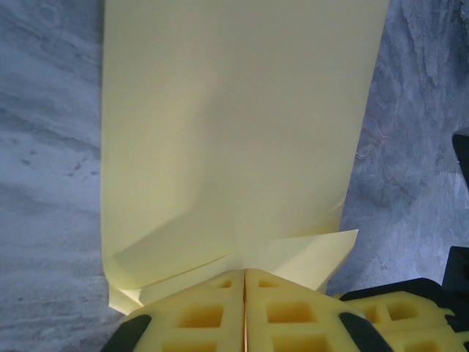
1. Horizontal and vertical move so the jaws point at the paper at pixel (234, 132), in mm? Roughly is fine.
left by 2 millimetres, up by 48 millimetres
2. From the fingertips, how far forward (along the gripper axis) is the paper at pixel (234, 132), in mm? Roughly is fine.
11 millimetres
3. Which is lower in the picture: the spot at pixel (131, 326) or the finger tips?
the spot at pixel (131, 326)
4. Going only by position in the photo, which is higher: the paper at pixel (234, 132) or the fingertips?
the paper at pixel (234, 132)
